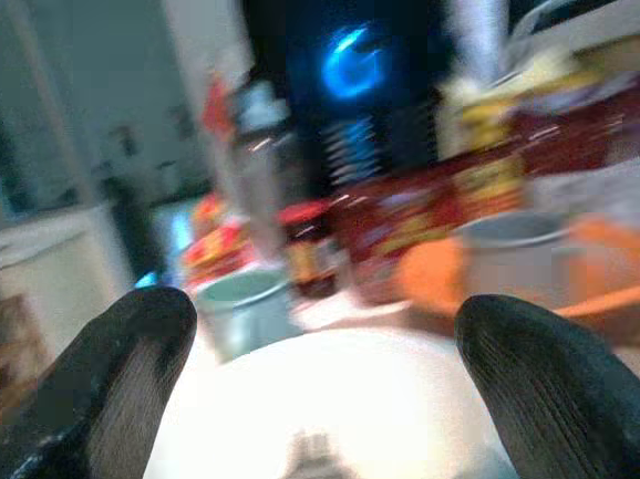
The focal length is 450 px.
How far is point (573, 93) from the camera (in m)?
0.426
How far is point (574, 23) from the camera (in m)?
0.526
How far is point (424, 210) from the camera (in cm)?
44.0
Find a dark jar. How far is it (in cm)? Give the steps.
Pixel: (303, 221)
Edge pixels: (301, 204), (319, 297)
Size in the image = √((319 − 301)² + (297 − 204)²) = 95 px
Actual size ≈ 10.9 cm
Depth = focal length × actual size ÷ size in the image = 450 × 10.9 ÷ 95 = 51.6 cm
